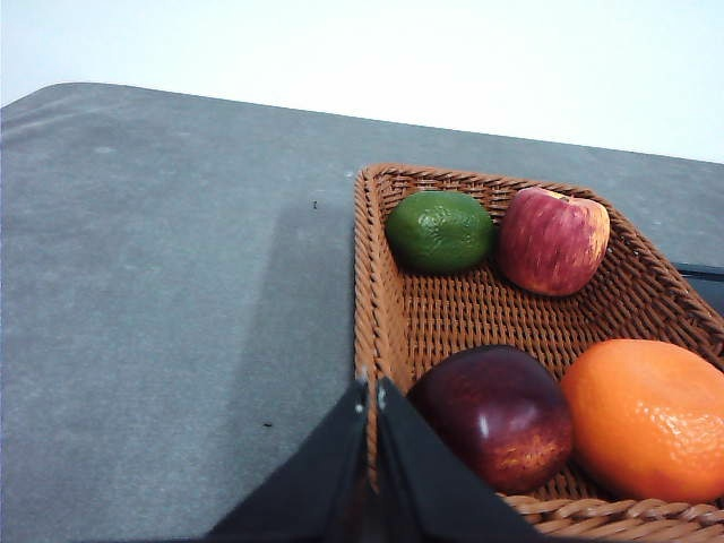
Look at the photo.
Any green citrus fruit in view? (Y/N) Y
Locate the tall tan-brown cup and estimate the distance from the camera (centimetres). I'd need a view that shows the tall tan-brown cup, and this one doesn't.
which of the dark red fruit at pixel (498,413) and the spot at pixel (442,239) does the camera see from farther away the spot at pixel (442,239)
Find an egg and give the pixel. I don't see any egg in this image.
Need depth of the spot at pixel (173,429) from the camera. 24.7 centimeters
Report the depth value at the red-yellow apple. 33.1 centimeters
